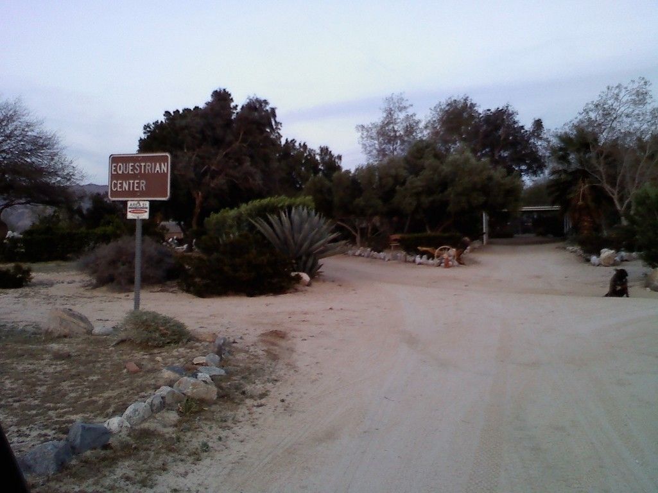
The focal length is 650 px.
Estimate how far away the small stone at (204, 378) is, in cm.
705.1
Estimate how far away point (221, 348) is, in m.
8.750
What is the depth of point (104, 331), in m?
10.039
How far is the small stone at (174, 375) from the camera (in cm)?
725.0
